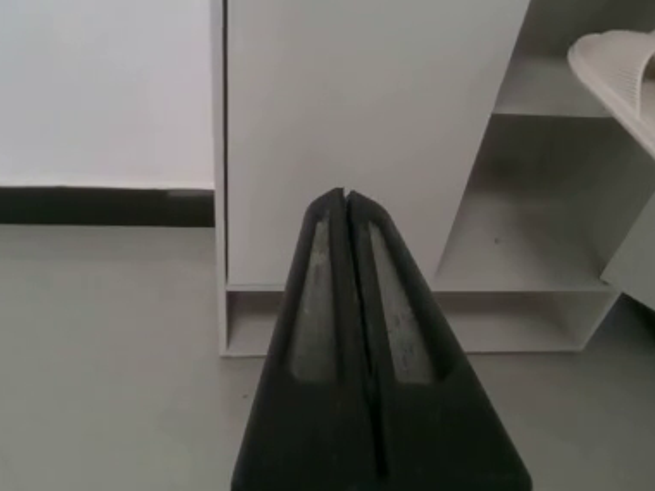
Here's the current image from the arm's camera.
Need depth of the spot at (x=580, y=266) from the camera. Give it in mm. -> 830
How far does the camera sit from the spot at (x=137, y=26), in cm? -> 75.4
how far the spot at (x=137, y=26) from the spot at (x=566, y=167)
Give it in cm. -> 68.8
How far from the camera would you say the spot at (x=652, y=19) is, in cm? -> 72.6
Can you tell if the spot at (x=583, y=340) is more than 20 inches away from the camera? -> yep
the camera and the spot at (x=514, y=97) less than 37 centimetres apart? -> nope
